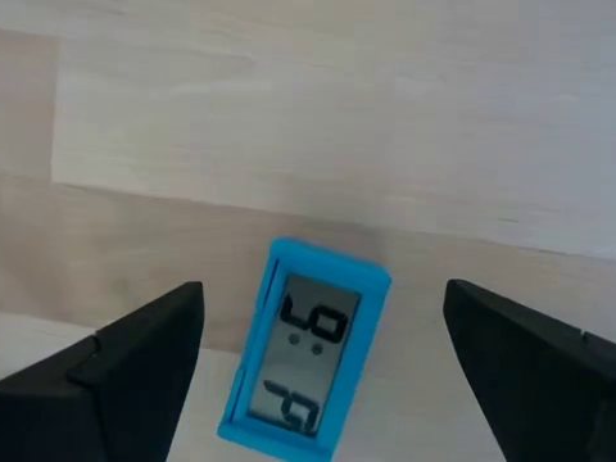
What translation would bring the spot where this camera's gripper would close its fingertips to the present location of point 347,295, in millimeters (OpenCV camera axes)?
(5, 1, 12)

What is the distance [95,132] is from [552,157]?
14.4cm

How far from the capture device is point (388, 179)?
5.12 inches

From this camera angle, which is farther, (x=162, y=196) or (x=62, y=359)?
(x=162, y=196)

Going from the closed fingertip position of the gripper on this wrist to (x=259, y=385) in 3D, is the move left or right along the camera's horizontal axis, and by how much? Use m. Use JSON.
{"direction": "left", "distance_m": 0.021}

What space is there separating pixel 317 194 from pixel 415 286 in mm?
42

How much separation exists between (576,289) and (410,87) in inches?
3.14

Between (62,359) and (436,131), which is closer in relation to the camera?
(62,359)

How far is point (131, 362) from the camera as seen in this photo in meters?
0.067

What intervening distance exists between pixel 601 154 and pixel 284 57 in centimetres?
9.9

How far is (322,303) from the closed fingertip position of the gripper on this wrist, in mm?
14

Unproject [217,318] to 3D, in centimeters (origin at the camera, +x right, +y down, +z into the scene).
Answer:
(-3.0, 2.9, 13.8)

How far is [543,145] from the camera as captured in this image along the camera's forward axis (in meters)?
0.126

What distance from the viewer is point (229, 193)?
0.134 meters

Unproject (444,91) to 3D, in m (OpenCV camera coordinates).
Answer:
(0.041, -0.042, 0.126)

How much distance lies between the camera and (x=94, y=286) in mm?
140

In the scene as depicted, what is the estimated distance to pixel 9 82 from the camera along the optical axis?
5.31 inches

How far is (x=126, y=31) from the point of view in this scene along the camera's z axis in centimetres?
13.1

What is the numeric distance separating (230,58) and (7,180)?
88 mm

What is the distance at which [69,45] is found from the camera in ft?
0.434

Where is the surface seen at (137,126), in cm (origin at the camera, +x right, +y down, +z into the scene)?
(-5.6, -3.4, 13.3)

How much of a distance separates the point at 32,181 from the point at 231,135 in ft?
0.234

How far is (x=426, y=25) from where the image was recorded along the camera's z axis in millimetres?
125

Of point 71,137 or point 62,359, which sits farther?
point 71,137

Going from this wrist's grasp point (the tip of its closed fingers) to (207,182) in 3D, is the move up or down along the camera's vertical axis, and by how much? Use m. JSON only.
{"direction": "up", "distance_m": 0.034}
